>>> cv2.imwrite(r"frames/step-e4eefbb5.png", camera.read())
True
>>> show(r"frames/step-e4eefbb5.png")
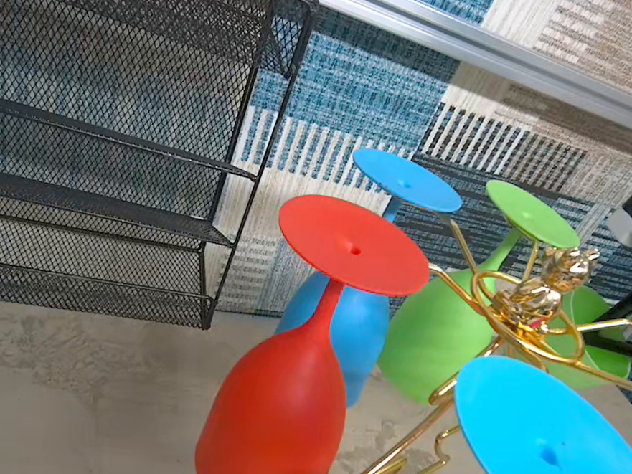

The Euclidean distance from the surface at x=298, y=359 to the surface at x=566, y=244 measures 21.2 cm.
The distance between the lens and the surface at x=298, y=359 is 25.1 cm.
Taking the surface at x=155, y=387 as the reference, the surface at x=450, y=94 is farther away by 9.2 cm.
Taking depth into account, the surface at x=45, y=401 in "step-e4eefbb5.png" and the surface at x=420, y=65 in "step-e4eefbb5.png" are 50.4 cm apart.
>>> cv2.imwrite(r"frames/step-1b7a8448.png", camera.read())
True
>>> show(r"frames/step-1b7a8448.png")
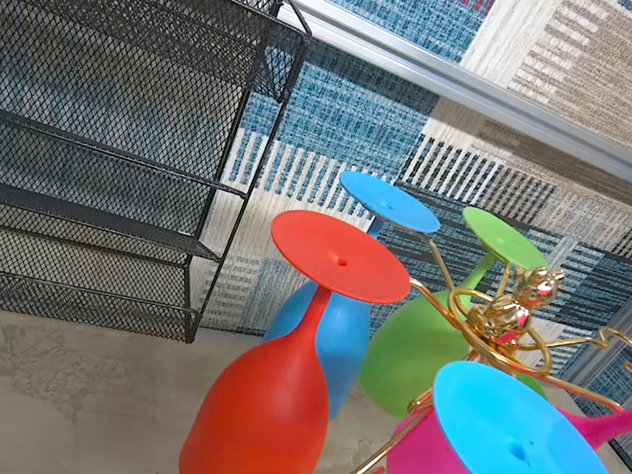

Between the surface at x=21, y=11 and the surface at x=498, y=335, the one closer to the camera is the surface at x=498, y=335.
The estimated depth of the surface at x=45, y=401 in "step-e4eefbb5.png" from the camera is 43.1 cm.
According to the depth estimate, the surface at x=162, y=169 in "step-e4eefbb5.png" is 52.3 cm from the camera.
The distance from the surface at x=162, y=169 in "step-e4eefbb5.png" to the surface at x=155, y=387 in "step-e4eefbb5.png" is 22.0 cm.
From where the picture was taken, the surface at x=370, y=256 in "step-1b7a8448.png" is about 26.0 cm away.
